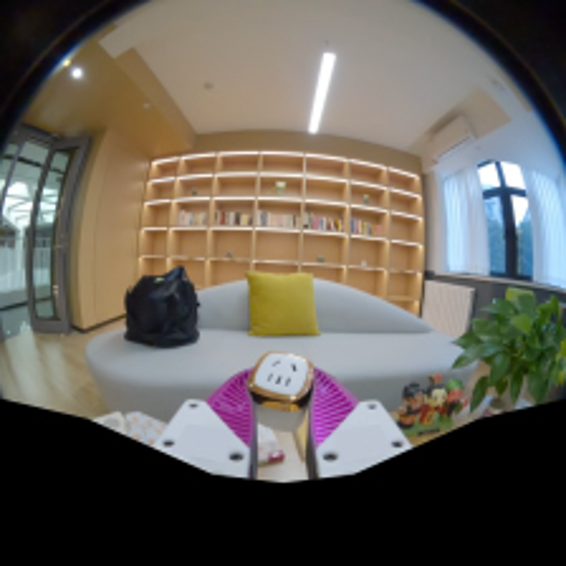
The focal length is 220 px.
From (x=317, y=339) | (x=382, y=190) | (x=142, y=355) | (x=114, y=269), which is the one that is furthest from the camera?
(x=382, y=190)

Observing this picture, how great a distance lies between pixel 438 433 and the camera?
30.9 centimetres

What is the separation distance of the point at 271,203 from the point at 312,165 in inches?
29.84

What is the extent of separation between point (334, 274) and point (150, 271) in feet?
8.36

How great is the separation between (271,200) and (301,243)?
650 millimetres

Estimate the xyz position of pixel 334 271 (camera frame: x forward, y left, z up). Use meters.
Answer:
(2.766, -0.654, 0.134)

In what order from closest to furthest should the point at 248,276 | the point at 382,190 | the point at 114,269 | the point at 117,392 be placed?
the point at 117,392
the point at 248,276
the point at 114,269
the point at 382,190

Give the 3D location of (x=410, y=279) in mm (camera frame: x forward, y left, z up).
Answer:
(2871, -1869, 43)

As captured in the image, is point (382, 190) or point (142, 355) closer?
point (142, 355)

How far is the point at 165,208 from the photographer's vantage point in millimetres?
2692

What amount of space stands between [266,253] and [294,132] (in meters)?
1.68

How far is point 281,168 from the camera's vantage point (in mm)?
2628

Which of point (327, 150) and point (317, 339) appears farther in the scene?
point (327, 150)

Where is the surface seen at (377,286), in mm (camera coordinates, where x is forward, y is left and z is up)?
(2821, -1282, -63)

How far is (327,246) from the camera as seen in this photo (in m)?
2.79

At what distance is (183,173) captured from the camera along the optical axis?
8.084 ft

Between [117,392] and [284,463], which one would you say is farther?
[117,392]

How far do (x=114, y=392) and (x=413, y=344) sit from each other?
1.47 m

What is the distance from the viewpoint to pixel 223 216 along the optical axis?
8.850ft

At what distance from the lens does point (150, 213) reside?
8.387ft

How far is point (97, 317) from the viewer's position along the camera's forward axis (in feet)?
5.62

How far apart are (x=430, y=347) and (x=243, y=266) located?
7.379 ft

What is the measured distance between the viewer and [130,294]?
76.8 cm
